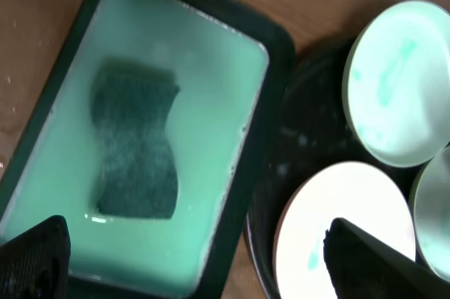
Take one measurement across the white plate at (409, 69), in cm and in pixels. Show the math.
Real size ≈ 18.7 cm
Edges: (393, 165), (421, 1)
Size in pixels = √((421 − 393)² + (165 − 1)²) = 166 px
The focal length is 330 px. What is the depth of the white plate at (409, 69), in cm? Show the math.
Depth = focal length × real size ÷ size in pixels = 330 × 18.7 ÷ 166 = 37.2 cm
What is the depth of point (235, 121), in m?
0.315
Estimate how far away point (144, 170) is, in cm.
26.2
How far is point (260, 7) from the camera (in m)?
0.342
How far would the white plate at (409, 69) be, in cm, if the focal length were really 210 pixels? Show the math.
Depth = focal length × real size ÷ size in pixels = 210 × 18.7 ÷ 166 = 23.7 cm
